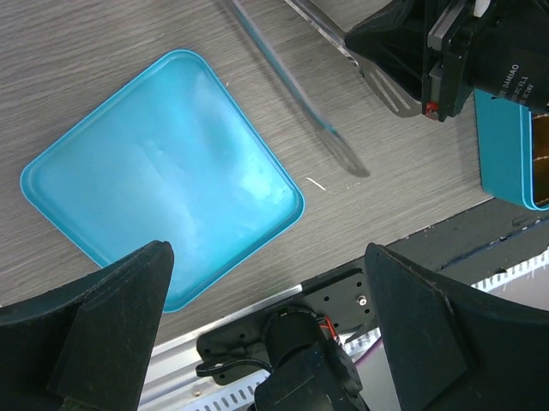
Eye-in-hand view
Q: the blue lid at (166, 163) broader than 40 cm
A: no
